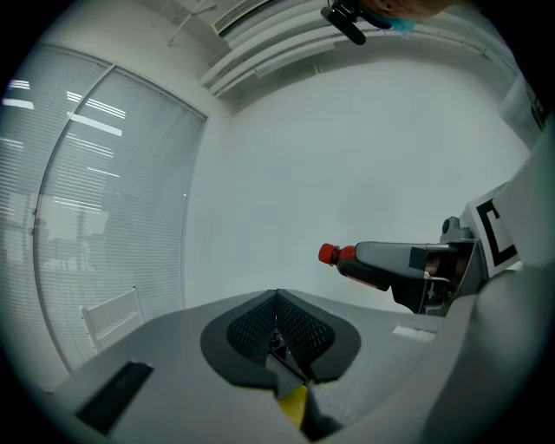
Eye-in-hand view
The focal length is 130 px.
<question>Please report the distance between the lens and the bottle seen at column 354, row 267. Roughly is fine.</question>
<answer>13 cm</answer>
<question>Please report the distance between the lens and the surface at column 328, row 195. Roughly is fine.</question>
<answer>69 cm</answer>
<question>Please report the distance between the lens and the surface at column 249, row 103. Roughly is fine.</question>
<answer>128 cm</answer>
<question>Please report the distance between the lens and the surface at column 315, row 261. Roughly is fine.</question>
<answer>66 cm</answer>
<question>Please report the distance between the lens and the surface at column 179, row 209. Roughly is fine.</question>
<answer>94 cm</answer>
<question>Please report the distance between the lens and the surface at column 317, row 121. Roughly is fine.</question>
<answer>78 cm</answer>
